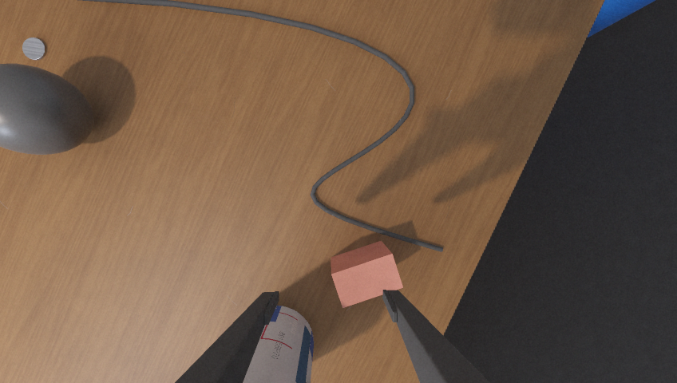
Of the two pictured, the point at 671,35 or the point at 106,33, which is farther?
the point at 671,35

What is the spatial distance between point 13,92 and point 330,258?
0.845 feet

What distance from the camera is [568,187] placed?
51.1 cm

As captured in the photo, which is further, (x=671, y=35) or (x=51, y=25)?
(x=671, y=35)

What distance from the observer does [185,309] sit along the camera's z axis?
0.785ft

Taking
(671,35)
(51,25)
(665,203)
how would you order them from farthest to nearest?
(671,35) → (665,203) → (51,25)

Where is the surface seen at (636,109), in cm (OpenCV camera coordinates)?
(53.9, -14.8, 45.2)

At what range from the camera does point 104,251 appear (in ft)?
0.767

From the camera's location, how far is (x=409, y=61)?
0.776 ft

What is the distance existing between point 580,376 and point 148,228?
1.948ft

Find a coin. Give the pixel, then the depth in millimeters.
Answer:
(34, 49), 221 millimeters

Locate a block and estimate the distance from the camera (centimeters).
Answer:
[364, 274], 20.0 centimeters

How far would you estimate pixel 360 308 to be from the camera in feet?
0.806

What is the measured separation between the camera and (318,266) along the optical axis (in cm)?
24.2

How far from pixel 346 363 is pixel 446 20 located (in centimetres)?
34.6

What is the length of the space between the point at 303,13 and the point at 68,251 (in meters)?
0.311

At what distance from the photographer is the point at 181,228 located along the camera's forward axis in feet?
0.773

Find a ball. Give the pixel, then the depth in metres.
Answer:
[41,112], 0.176 metres

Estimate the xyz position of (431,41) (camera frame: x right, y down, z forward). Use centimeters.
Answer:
(8.8, -14.2, 23.7)

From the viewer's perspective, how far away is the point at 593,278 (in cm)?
40.1
